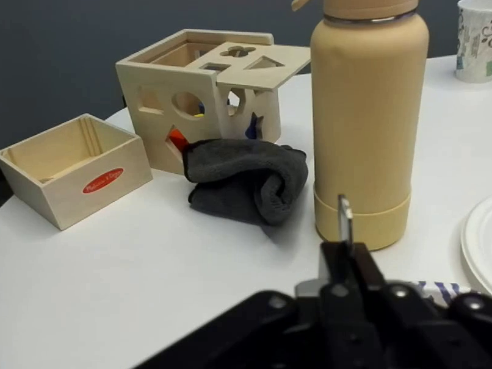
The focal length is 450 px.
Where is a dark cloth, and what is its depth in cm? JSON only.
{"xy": [249, 172], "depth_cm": 47.0}
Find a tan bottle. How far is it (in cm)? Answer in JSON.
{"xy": [369, 40], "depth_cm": 31.6}
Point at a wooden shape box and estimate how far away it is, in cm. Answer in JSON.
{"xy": [70, 188], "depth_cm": 50.6}
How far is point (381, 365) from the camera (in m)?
0.089
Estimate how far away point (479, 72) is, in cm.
71.2
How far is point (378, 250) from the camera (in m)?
0.437
